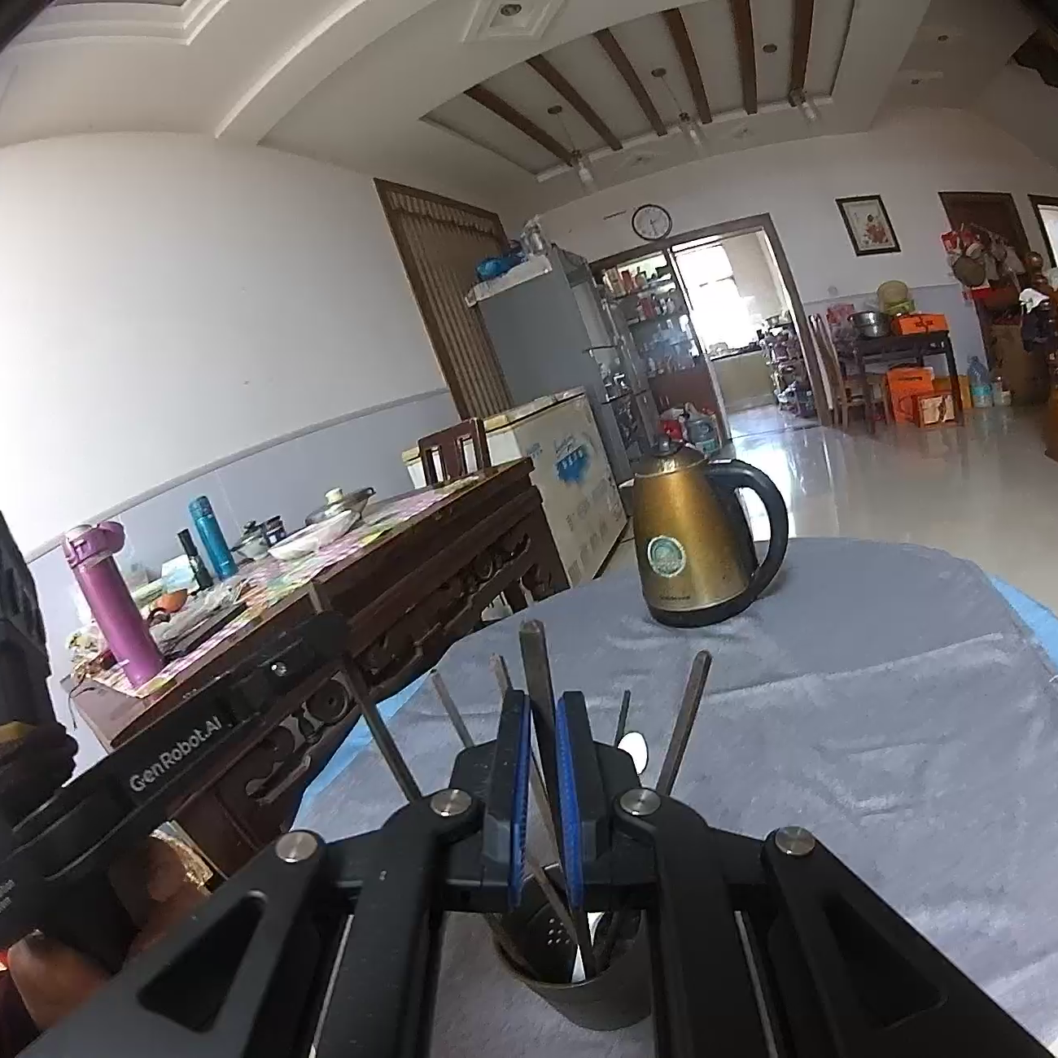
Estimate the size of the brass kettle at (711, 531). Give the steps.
True size ≈ 20.3 cm
Endpoints: (705, 455), (719, 621)
Size in pixels = √((719 - 705)² + (621 - 455)²) = 167 px
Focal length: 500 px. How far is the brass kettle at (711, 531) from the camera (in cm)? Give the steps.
Depth = focal length · true size / size in pixels = 500 · 20.3 / 167 = 60.8 cm
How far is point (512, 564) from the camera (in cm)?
104.1
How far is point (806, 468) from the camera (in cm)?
294.5
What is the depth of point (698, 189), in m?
3.36
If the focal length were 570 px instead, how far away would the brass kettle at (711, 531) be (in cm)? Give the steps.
Depth = focal length · true size / size in pixels = 570 · 20.3 / 167 = 69.3 cm
